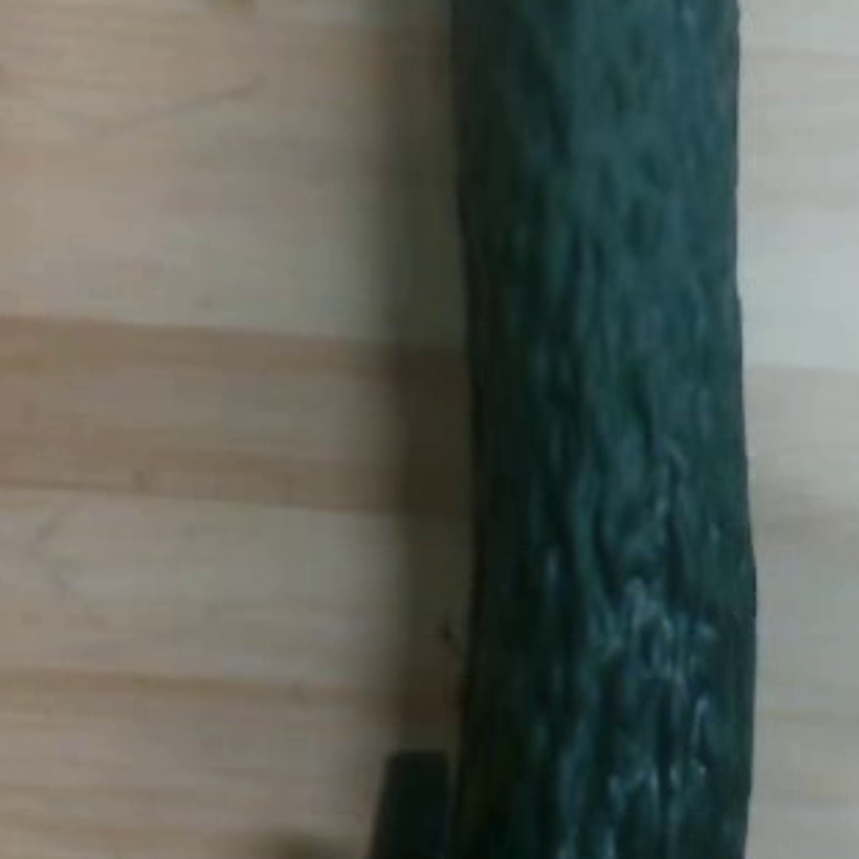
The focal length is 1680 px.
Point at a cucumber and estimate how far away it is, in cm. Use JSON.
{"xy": [604, 473], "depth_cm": 16.8}
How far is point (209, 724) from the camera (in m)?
0.219
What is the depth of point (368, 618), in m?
0.224
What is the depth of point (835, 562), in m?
0.229
